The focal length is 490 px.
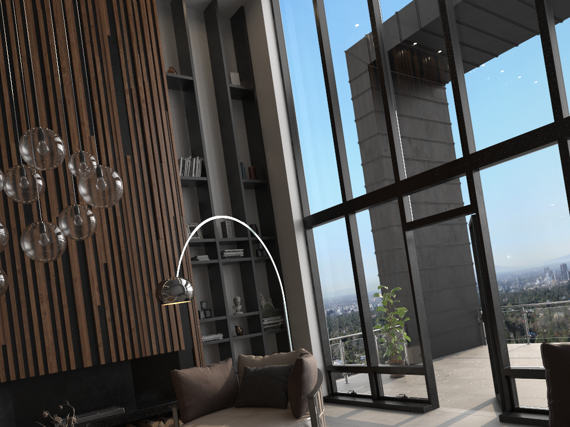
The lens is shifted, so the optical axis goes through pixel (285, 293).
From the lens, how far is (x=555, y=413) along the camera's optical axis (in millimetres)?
2827

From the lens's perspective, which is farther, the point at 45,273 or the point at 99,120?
the point at 99,120

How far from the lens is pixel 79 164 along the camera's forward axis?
2.89 metres

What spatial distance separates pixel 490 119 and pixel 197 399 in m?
3.80

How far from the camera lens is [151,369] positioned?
5.82 m

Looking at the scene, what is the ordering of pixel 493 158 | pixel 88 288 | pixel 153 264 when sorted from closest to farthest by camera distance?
1. pixel 493 158
2. pixel 88 288
3. pixel 153 264

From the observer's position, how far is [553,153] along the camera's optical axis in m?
4.12

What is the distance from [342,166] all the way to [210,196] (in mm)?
1762

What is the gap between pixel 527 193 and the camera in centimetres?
433

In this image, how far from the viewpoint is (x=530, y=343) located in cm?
444

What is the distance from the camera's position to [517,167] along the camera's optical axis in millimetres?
4382

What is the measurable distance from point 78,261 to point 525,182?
448 centimetres

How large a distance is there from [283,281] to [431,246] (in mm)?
3699

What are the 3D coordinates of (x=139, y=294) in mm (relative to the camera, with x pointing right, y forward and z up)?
(-1646, 5530, -25)

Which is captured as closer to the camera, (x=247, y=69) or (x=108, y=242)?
(x=108, y=242)

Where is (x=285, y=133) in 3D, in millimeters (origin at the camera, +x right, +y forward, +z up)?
(4, 6717, 2195)

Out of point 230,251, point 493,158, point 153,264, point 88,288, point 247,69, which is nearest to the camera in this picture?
point 493,158

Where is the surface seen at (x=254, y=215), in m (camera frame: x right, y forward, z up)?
(-0.45, 7.19, 1.14)

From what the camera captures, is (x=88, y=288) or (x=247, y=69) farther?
(x=247, y=69)

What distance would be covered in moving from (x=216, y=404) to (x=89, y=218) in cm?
234

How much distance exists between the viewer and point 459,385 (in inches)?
249

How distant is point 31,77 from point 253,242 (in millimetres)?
3250

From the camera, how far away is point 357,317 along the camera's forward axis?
621 centimetres
